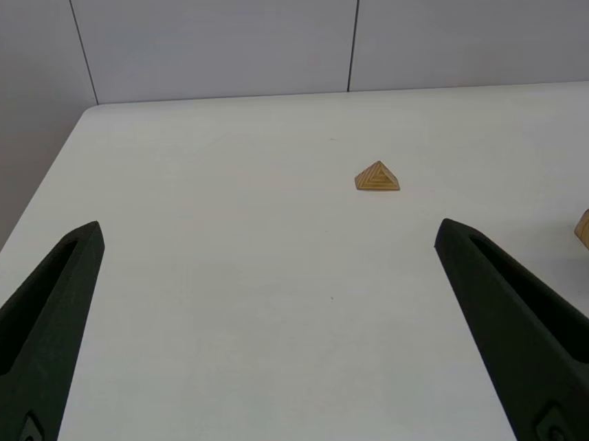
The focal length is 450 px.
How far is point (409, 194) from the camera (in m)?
0.488
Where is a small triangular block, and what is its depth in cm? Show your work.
Pixel: (376, 179)
Endpoints: (357, 175), (394, 175)
Size in pixels = 394 − 357 = 37 px
Real size ≈ 4.0 cm
Distance from the camera = focal length × real size / size in pixels = 450 × 4.0 / 37 = 48.6 cm
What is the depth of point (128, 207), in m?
0.489
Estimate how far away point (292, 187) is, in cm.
50.8
